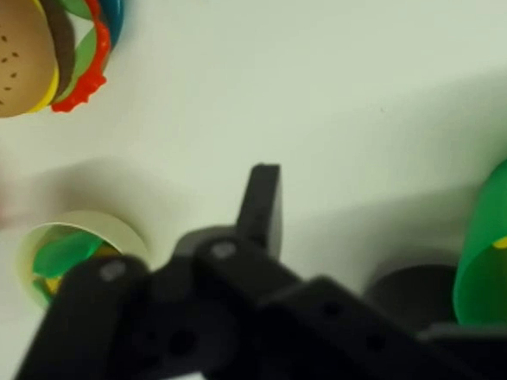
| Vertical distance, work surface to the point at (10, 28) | 62 mm |
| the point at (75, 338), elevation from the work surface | 223 mm |
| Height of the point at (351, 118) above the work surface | 0 mm |
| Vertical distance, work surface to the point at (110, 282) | 209 mm |
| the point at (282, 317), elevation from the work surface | 214 mm |
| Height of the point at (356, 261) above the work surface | 0 mm |
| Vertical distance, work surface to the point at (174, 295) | 205 mm |
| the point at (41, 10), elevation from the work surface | 49 mm |
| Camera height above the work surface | 280 mm |
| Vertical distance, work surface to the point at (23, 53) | 64 mm |
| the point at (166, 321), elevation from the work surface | 208 mm |
